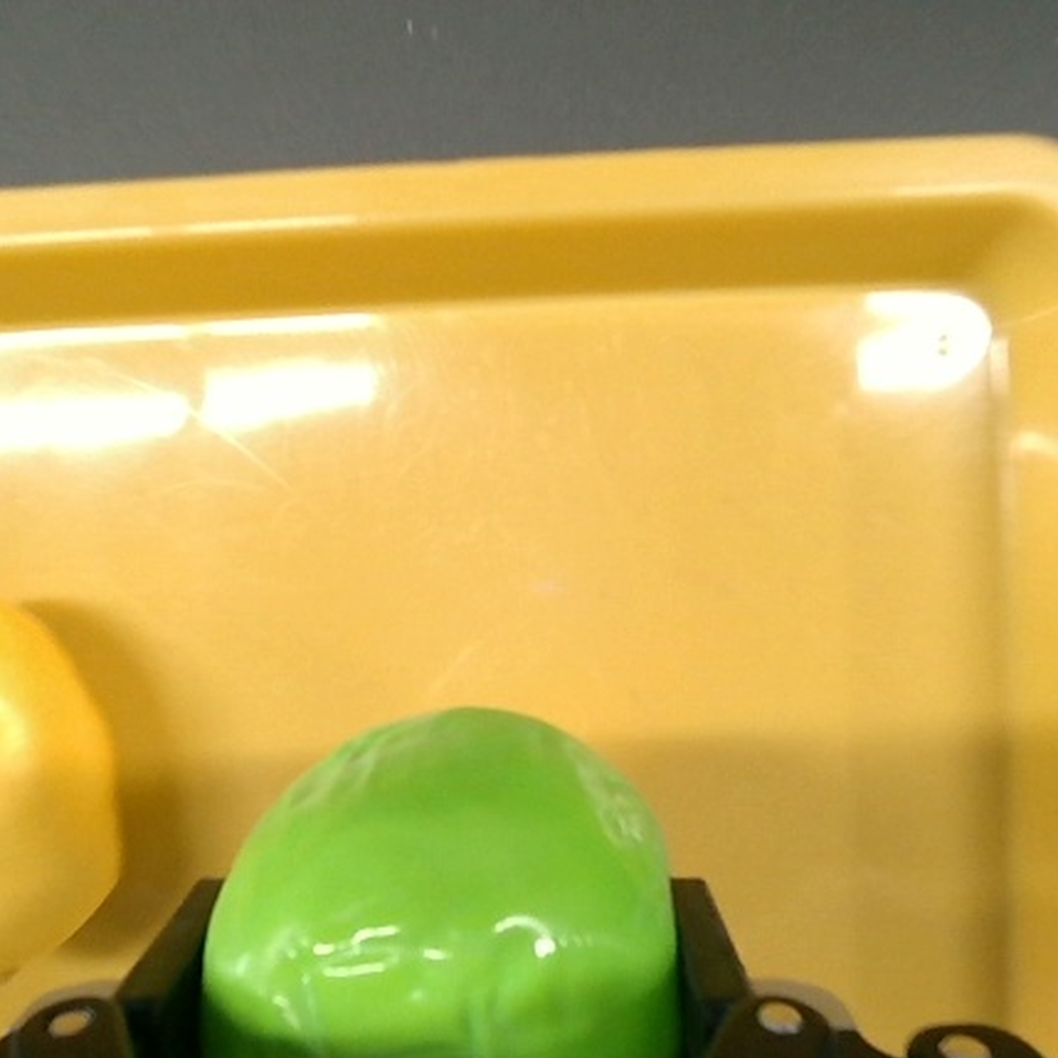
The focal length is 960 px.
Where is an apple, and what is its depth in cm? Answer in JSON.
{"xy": [440, 950], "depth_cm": 11.4}
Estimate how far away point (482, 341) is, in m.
0.238
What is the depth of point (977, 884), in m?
0.237
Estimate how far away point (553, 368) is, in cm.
23.8
